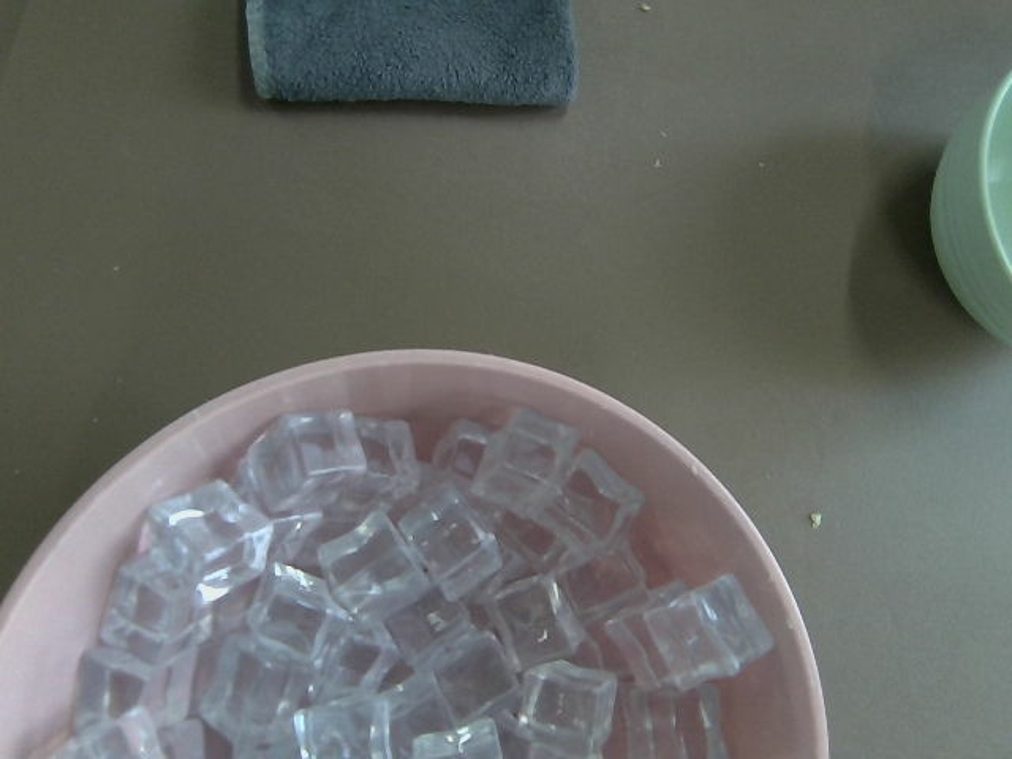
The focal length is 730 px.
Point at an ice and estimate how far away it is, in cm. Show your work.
Position in the image: (209, 533)
Endpoints: (174, 498), (251, 577)
Size in the image = sqrt((251 - 174)**2 + (577 - 498)**2) = 110 px
Physical size ~ 3.0 cm
Depth = focal length * physical size / size in the image = 730 * 3.0 / 110 = 19.9 cm
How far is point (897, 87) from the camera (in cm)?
32.7
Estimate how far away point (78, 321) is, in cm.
25.7
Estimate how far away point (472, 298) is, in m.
0.283
